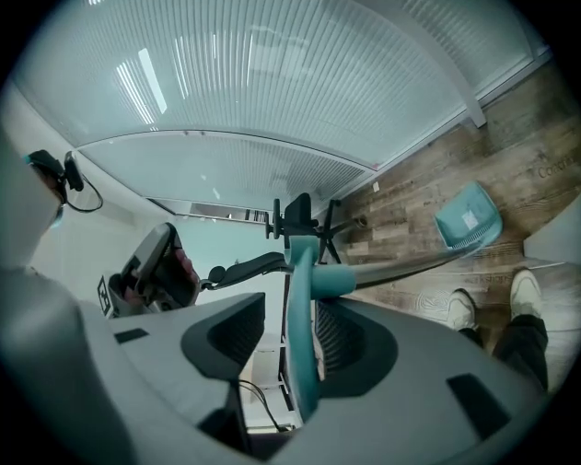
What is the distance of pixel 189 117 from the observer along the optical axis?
0.46 m

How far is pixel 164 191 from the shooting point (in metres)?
1.16

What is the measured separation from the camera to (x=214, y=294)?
2163mm

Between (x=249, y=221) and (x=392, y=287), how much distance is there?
231.0 cm

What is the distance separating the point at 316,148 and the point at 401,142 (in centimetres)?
46.3

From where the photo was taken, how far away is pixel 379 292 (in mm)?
720

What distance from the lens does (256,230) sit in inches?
97.77

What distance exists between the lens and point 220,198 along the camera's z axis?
137.1cm

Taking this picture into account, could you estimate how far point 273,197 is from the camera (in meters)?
1.33

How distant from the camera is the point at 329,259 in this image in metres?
1.33

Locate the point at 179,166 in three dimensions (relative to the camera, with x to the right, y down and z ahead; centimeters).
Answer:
(-82.4, -48.2, 80.2)

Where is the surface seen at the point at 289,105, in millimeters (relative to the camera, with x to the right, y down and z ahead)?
(-5, -525, 450)

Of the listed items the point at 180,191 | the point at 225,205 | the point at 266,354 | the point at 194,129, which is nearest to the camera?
the point at 194,129

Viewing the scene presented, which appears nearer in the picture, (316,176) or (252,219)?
(316,176)

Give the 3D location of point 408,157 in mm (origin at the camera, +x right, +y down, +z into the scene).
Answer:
(652, -407, 568)

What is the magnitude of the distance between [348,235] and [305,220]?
43.7cm

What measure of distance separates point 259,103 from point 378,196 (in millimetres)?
847

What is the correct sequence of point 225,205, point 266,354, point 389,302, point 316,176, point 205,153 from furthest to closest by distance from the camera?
point 266,354 → point 225,205 → point 316,176 → point 205,153 → point 389,302

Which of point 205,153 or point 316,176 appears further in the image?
point 316,176

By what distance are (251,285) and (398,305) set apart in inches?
87.73

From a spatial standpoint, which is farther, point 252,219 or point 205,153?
point 252,219

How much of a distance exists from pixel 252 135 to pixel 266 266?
29.35 inches

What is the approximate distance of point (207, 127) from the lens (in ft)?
1.74
